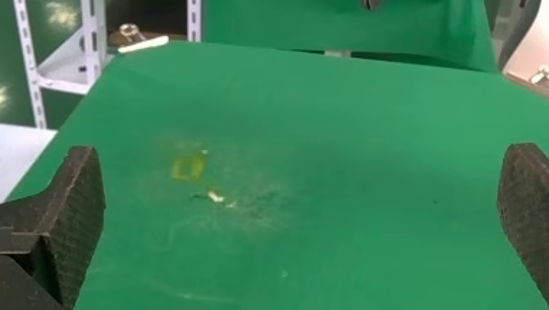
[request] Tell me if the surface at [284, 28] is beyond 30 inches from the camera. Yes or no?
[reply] yes
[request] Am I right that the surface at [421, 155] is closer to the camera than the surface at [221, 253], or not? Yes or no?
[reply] no
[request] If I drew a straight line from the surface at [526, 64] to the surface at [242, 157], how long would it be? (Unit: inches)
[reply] 65.7
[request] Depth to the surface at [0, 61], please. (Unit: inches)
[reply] 107.4
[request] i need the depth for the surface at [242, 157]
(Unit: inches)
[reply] 27.4
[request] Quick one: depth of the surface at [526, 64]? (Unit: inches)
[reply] 82.2
